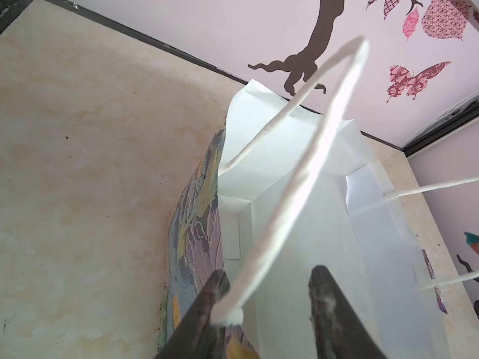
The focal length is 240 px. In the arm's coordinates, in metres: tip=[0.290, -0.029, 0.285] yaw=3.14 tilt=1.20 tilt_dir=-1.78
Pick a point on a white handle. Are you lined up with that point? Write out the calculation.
White handle: at (227, 310)
Where the gripper would land if it went straight down: (153, 332)
Gap right in the image ≈ -0.018 m, after correcting for the viewing angle (in raw pixels, the point is right of the landing spot)
Gap up in the image ≈ -0.009 m, after correcting for the viewing angle (in raw pixels, the point is above the landing spot)
Image right, in the arm's axes = (cos(yaw), sin(yaw)) = (cos(3.14), sin(3.14)) = (-1.000, 0.002)
Image up, in the arm's axes = (-sin(yaw), cos(yaw)) = (-0.002, -1.000)
Move = gap right × image right + gap up × image up = -0.018 × (-1.000, 0.002) + (-0.009) × (-0.002, -1.000) = (0.018, 0.009) m
Goal = tip + move = (0.290, -0.029) + (0.018, 0.009) = (0.308, -0.020) m
Distance to move = √(0.018² + 0.009²) = 0.02012 m
Lined up (within 0.02 m)? 0.02012 ≥ 0.02, so no
